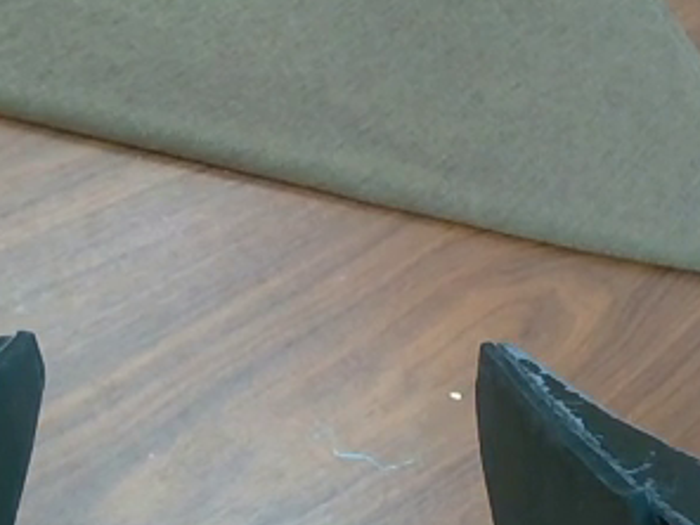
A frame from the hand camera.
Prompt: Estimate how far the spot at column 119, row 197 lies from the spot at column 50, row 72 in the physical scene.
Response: 0.061 m

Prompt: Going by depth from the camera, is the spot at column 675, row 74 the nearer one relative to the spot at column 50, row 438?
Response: nope

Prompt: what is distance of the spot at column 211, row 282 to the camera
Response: 0.399 m

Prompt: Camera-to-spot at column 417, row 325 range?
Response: 0.439 m

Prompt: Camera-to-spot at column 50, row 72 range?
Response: 0.385 m

